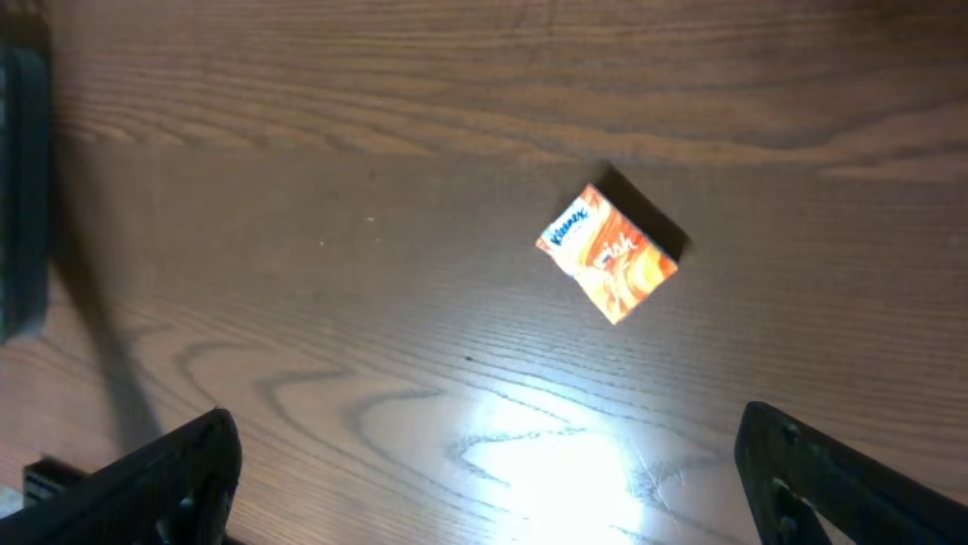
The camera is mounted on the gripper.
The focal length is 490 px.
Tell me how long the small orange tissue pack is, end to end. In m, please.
0.069 m.
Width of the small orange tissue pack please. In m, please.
0.047 m.
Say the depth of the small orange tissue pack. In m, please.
0.295 m.
